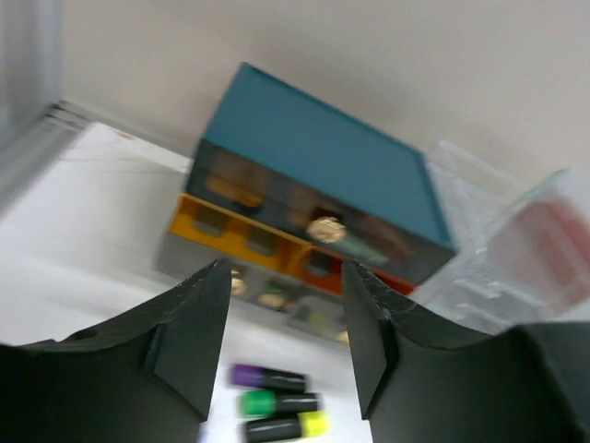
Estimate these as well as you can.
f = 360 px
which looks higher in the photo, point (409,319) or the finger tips the finger tips
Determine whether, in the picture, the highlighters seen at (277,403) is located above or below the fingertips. below
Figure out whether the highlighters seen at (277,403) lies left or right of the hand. left
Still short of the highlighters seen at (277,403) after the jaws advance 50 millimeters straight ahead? no
